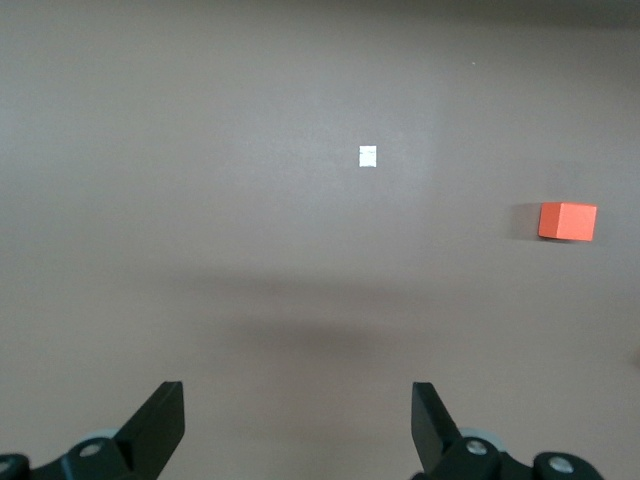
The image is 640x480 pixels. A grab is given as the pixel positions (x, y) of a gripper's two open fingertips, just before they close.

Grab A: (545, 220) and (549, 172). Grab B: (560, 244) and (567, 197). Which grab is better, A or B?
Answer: B

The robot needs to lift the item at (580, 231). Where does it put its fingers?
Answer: [[559, 244], [564, 197]]

